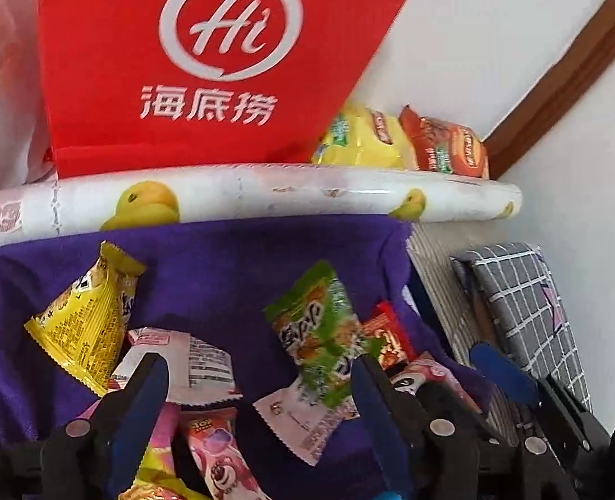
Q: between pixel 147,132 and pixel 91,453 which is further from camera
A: pixel 147,132
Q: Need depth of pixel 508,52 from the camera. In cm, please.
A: around 39.0 cm
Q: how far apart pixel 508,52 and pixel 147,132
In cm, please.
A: around 50.4 cm
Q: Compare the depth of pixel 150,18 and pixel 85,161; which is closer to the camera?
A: pixel 150,18
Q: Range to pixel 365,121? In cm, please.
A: around 36.0 cm
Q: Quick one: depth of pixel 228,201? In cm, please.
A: around 22.5 cm
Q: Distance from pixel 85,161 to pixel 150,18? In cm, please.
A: around 12.0 cm
